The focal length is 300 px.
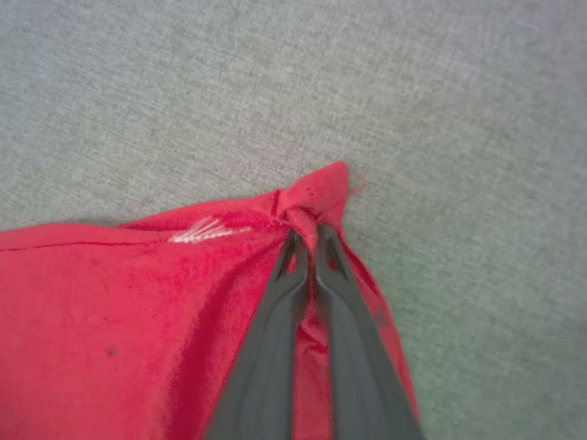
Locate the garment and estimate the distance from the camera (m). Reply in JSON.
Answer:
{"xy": [318, 189], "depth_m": 0.099}

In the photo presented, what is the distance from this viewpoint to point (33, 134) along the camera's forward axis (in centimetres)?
11.9

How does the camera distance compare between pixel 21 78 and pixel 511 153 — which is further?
pixel 21 78

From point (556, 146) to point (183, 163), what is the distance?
134 millimetres

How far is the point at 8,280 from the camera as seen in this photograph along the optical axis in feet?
0.38

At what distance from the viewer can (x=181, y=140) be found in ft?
0.37

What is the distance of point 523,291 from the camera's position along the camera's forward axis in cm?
9.9

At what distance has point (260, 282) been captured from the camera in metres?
0.10

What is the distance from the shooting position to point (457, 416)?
0.330 feet

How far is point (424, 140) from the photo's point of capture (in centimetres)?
10.3

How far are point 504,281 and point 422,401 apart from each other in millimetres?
51

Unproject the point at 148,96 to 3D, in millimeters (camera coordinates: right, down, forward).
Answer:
(-55, -47, 114)

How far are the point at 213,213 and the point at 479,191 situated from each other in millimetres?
93

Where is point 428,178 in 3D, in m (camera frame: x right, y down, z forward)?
(0.047, -0.015, 0.103)

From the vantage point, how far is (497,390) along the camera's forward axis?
99mm

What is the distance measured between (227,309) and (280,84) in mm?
83
